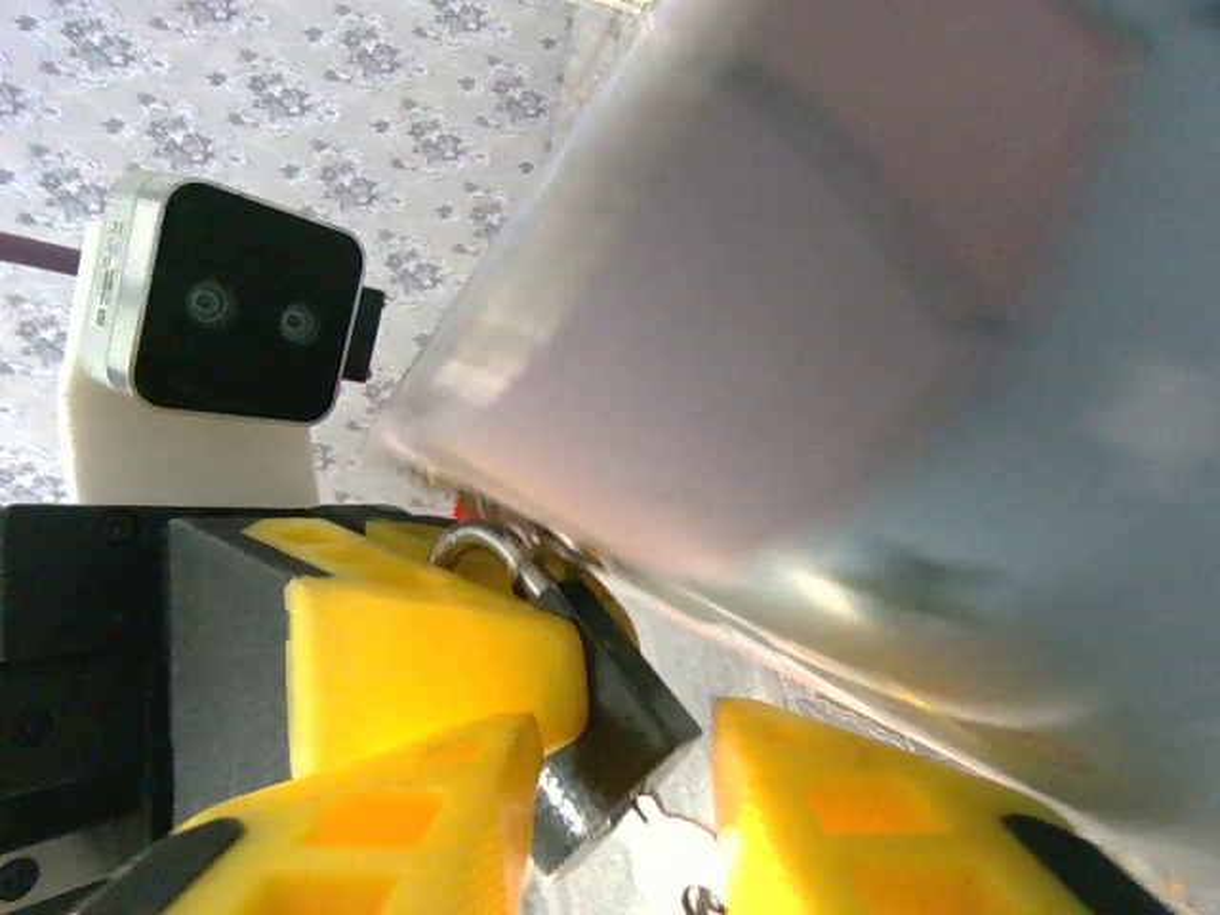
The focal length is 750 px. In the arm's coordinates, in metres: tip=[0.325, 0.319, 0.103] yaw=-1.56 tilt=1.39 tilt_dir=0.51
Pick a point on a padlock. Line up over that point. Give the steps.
Padlock: at (599, 706)
Going straight down, the gripper lands at: (620, 740)
Error right in the picture ≈ -0.003 m
Error up in the picture ≈ 0.004 m
Picture right, in the arm's axes = (cos(yaw), sin(yaw)) = (cos(-1.56), sin(-1.56)) = (0.011, -1.000)
Picture up, in the arm's axes = (-sin(yaw), cos(yaw)) = (1.000, 0.011)
Move = error right × picture right + error up × picture up = -0.003 × (0.011, -1.000) + 0.004 × (1.000, 0.011) = (0.004, 0.003) m
Goal = tip + move = (0.325, 0.319) + (0.004, 0.003) = (0.329, 0.322) m
Distance to move = √(0.004² + 0.003²) = 0.005 m
Already lined up (within 0.02 m)? 0.005 < 0.02, so yes
